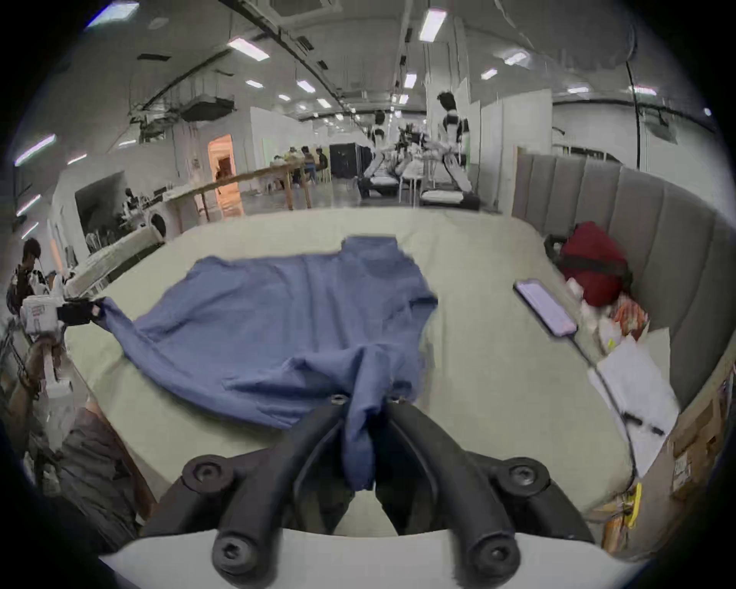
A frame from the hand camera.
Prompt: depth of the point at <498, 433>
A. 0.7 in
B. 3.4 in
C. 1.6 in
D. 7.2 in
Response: D.

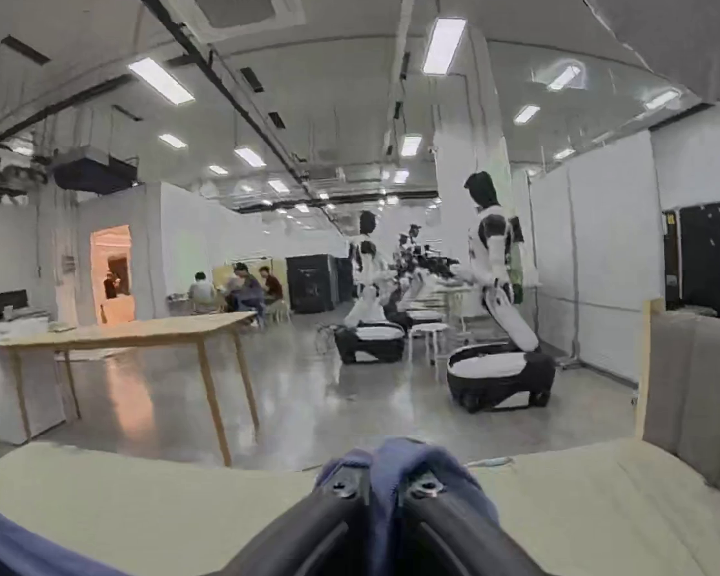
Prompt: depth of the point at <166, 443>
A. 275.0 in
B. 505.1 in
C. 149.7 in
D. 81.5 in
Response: D.

